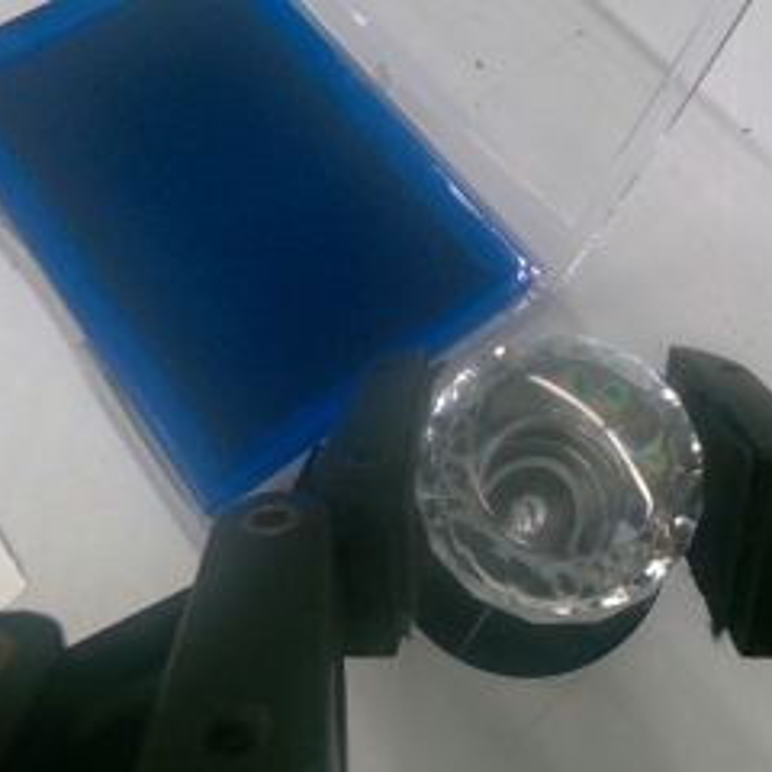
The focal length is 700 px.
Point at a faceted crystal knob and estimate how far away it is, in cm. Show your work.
Pixel: (561, 455)
Edges: (559, 339), (559, 619)
Size in the image = 619 - 339 = 280 px
True size ≈ 3.4 cm
Depth = focal length * true size / size in the image = 700 * 3.4 / 280 = 8.5 cm
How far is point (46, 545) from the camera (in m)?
0.144
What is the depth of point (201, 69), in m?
0.168
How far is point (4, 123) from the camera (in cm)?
16.0
